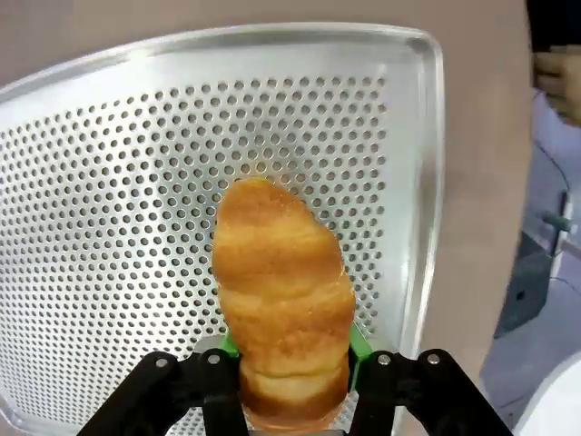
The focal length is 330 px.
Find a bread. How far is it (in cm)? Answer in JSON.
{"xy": [287, 299], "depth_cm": 9.9}
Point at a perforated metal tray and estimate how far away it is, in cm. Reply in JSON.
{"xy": [125, 141], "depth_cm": 15.4}
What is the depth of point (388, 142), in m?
0.166
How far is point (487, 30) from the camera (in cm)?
14.8
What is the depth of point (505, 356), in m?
1.467
